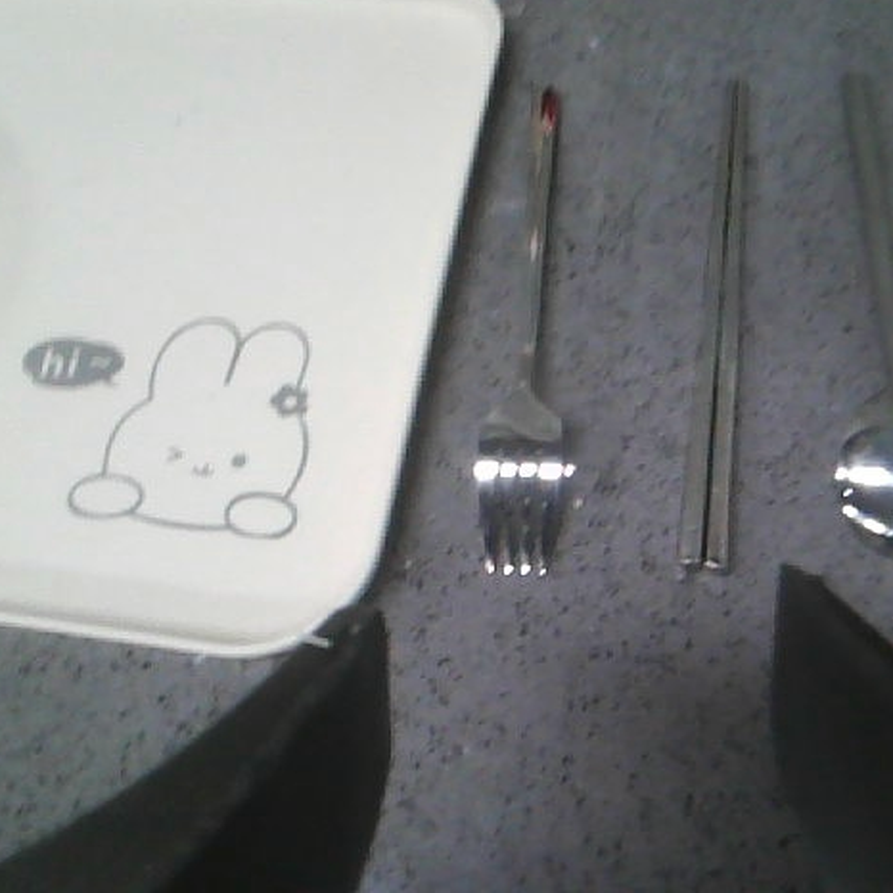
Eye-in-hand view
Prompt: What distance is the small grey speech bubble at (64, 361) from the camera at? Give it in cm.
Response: around 29.7cm

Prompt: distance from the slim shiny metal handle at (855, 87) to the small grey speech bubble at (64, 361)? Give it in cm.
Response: around 28.1cm

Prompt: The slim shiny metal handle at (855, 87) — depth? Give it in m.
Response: around 0.337m

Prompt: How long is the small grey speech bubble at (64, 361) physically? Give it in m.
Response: around 0.031m

